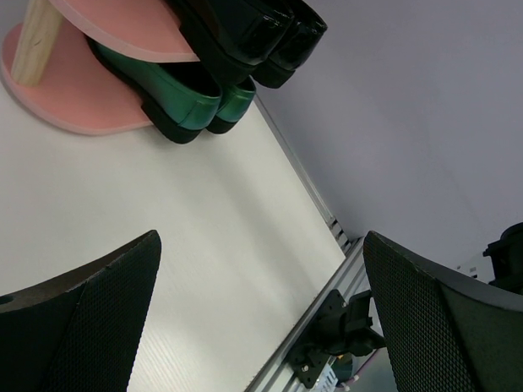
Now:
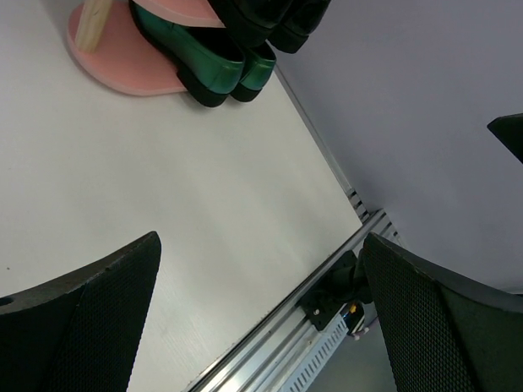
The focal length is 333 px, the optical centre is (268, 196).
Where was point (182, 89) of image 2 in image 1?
[148, 124]
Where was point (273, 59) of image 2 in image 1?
[253, 90]
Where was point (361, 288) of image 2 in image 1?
[352, 342]
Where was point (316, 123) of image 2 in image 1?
[293, 148]
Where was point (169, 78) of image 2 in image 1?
[132, 112]
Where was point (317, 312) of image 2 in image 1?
[305, 368]
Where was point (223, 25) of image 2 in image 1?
[198, 59]
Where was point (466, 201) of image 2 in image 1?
[450, 232]
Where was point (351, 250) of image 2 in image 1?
[336, 288]
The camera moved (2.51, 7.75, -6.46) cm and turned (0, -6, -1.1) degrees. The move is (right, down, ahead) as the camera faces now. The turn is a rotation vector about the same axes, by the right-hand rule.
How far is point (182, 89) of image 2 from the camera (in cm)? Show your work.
Match in image 1: (148, 124)
Lens distortion: small
Corrected for the turn = (148, 124) rotated by (0, 6, 1.1) degrees = (187, 124)
Shift in y = 124 - 89 = 35 px
Pixels from centre = 124 - 196 = -72 px
Depth = (focal length * move down - pixels from centre * move ahead) / shift = (333 * 7.75 - (-72) * (-6.46)) / 35 = (2580.75 - 465.12) / 35 = 2115.63 / 35 = 60.4 cm
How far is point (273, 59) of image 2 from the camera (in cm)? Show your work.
Match in image 1: (253, 90)
Lens distortion: small
Corrected for the turn = (253, 90) rotated by (0, 6, 1.1) degrees = (290, 90)
Shift in y = 90 - 59 = 31 px
Pixels from centre = 90 - 196 = -106 px
Depth = (focal length * move down - pixels from centre * move ahead) / shift = (333 * 7.75 - (-106) * (-6.46)) / 31 = (2580.75 - 684.76) / 31 = 1895.99 / 31 = 61.2 cm
